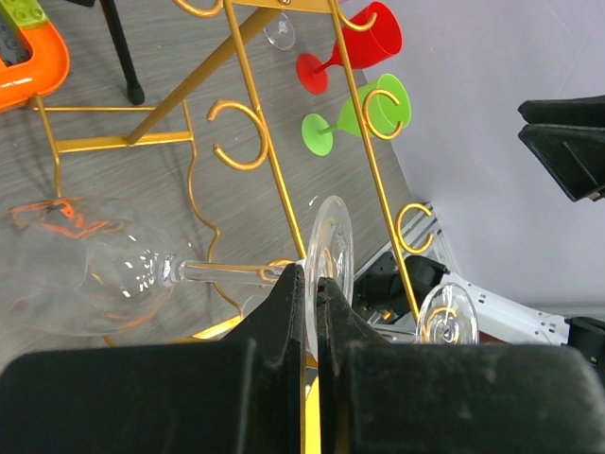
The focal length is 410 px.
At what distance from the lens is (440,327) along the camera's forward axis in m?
0.27

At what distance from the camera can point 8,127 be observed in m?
0.42

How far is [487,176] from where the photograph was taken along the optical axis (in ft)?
2.70

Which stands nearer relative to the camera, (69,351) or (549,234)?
(69,351)

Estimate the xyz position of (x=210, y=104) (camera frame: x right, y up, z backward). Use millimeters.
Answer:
(-129, 172, -581)

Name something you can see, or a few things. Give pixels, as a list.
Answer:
- gold wine glass rack [277, 180]
- clear wine glass [64, 266]

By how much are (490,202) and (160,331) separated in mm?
690

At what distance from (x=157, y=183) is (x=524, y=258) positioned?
2.452ft

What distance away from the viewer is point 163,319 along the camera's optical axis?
1.616 ft

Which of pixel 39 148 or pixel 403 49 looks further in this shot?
pixel 403 49

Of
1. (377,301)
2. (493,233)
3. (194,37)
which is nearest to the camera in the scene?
(194,37)

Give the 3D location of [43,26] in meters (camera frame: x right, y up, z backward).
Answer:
(-0.265, 0.206, -0.430)

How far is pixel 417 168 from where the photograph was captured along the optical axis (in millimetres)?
916

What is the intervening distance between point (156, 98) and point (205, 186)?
12.6 cm

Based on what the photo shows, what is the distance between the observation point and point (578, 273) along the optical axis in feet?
2.60

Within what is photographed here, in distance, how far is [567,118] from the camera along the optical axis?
0.38 meters

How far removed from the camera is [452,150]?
2.773 feet

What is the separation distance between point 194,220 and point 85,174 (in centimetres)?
13.6
